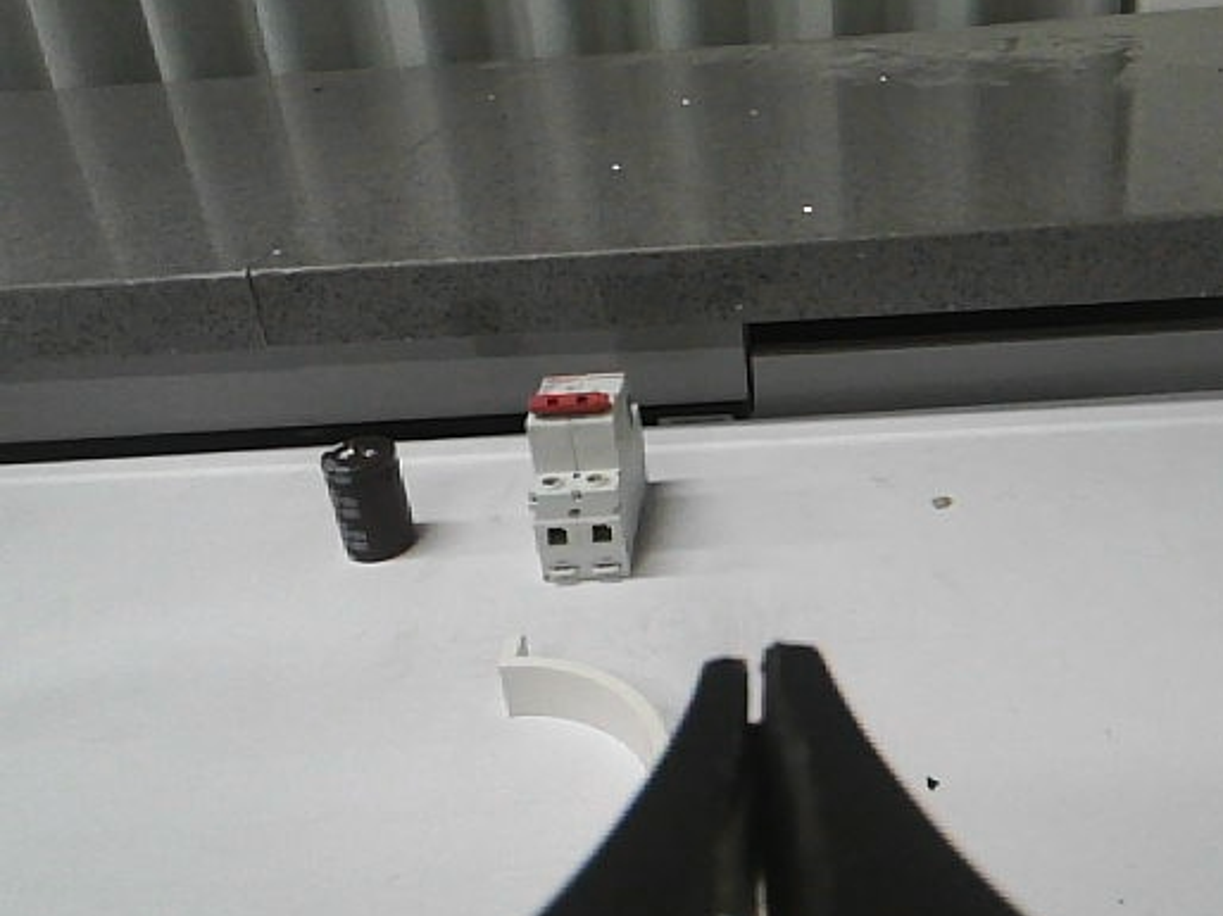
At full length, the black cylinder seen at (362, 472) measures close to 5 cm.
